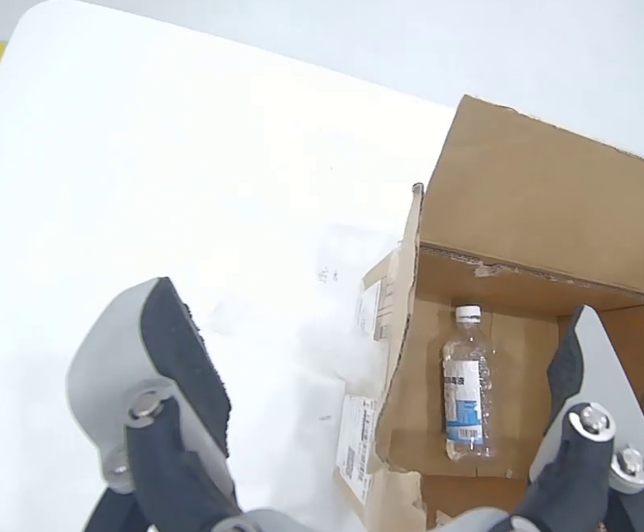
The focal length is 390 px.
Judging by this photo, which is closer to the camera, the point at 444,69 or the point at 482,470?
the point at 482,470

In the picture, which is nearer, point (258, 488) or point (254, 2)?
point (258, 488)

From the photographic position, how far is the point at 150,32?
20.15 inches

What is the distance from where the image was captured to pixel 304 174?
0.50m

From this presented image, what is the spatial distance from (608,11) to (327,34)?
131.3cm

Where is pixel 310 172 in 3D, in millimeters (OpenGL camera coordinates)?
(-13, 117, -501)

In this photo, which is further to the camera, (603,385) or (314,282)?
(314,282)

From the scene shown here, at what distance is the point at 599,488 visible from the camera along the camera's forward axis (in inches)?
2.47

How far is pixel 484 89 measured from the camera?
1.32 m

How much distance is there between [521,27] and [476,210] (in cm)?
154.8

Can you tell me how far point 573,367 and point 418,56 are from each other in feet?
4.74

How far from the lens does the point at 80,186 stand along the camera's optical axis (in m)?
0.46

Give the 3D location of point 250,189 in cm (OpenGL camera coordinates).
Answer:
(-8.4, 9.1, -48.5)

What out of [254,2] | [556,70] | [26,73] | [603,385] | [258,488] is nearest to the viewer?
[603,385]

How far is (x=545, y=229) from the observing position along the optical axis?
0.32 m

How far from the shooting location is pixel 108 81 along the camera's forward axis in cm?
48.9

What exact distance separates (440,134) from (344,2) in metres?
1.02

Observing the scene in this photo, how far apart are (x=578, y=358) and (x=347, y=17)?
1464mm

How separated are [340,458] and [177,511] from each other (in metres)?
0.38

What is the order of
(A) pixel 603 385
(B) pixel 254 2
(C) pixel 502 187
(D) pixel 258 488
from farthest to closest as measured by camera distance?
1. (B) pixel 254 2
2. (D) pixel 258 488
3. (C) pixel 502 187
4. (A) pixel 603 385

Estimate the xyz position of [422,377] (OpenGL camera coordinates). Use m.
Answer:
(0.123, -0.138, -0.459)

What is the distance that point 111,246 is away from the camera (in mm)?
448

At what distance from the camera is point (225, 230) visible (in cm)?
47.0
